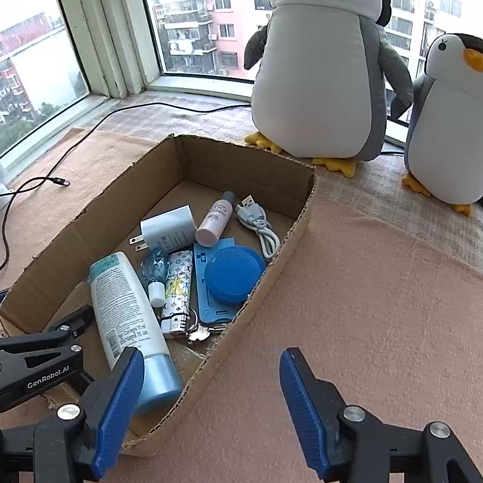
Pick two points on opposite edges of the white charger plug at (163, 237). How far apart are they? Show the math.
Actual size ≈ 3.6 cm
Edges: (156, 215), (169, 252)
Apparent size = √((169 − 156)² + (252 − 215)²) = 39 px
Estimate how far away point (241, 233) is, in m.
0.285
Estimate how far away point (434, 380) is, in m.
0.188
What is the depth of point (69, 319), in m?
0.216
